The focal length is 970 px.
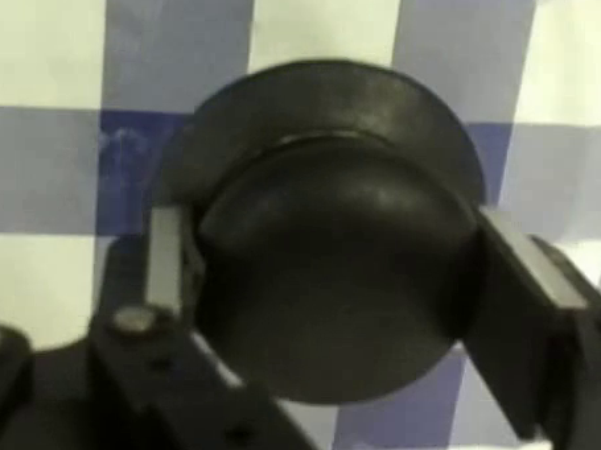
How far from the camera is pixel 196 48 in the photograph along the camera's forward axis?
275mm

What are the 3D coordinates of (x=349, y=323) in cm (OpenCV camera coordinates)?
(0.8, 1.6, 16.8)

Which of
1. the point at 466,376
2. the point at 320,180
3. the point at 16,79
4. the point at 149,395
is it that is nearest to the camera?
the point at 149,395

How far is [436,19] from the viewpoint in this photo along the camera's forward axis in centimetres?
29.3

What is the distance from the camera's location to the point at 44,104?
269mm

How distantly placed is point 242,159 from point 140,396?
0.223 feet

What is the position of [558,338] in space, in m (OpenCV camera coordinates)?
(0.034, 0.015, 0.140)

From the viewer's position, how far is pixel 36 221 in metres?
0.28

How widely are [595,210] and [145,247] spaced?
0.714 ft

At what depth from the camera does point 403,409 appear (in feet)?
1.14

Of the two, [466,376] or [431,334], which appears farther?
[466,376]

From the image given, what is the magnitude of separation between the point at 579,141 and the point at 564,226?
2.9 centimetres

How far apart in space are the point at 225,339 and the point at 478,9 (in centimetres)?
16.7

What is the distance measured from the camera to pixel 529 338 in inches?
5.92

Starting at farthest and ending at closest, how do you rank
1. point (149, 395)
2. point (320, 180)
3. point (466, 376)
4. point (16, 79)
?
point (466, 376)
point (16, 79)
point (320, 180)
point (149, 395)

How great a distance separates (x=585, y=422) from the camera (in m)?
0.12

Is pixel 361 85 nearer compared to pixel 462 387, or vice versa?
pixel 361 85

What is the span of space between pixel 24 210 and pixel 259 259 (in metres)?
0.14

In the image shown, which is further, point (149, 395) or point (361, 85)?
point (361, 85)

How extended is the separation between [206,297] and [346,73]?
0.157 ft

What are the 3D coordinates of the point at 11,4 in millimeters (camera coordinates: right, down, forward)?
(-79, -61, 255)

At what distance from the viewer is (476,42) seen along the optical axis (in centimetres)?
29.9

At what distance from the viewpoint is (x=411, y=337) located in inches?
6.70
